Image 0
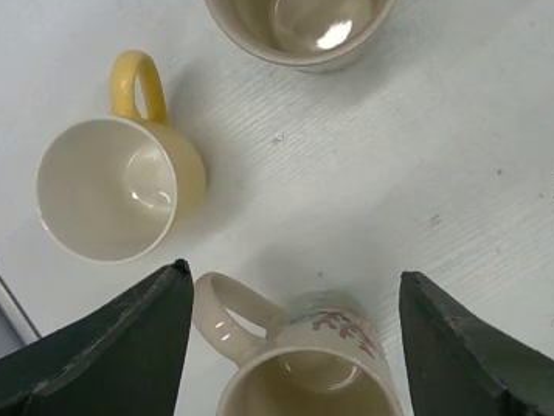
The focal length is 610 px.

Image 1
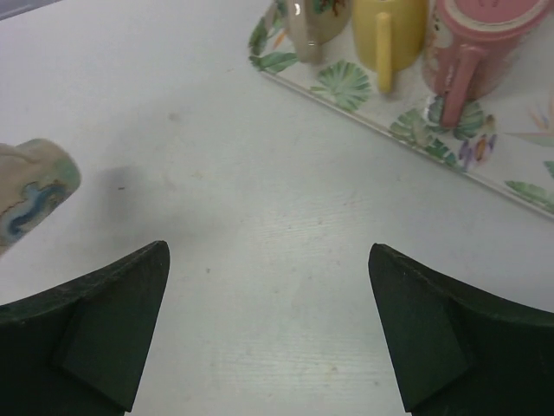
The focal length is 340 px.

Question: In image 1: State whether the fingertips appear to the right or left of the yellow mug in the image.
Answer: left

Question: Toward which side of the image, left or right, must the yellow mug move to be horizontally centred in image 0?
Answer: right

